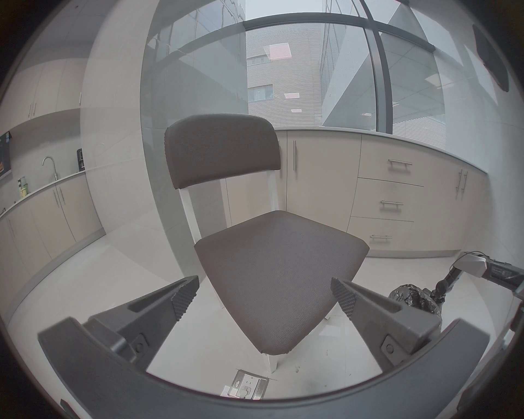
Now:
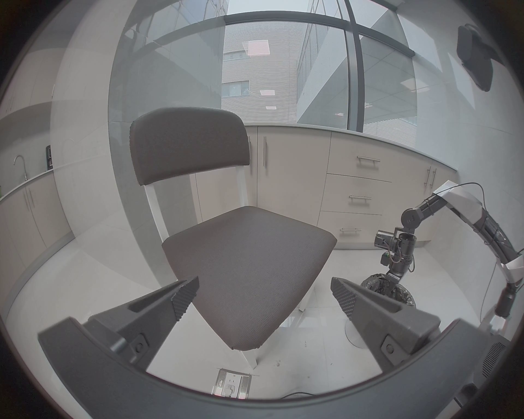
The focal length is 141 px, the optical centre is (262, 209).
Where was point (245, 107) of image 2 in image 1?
[271, 111]
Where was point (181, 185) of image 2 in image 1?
[211, 188]
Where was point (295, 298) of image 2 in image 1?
[327, 306]
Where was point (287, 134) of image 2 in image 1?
[316, 137]
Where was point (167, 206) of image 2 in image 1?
[199, 208]
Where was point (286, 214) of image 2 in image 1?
[315, 219]
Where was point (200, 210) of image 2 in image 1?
[229, 213]
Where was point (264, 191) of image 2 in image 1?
[293, 195]
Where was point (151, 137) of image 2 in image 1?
[185, 144]
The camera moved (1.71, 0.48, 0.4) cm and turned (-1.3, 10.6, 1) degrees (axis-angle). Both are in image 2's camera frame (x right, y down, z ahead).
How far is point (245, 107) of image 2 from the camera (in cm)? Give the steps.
Same point in image 1: (271, 111)
Lens distortion: too large to triangulate
Estimated depth ≈ 112.9 cm
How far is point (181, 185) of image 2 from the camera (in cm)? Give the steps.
Same point in image 1: (211, 188)
Lens distortion: too large to triangulate
Estimated depth ≈ 72.3 cm
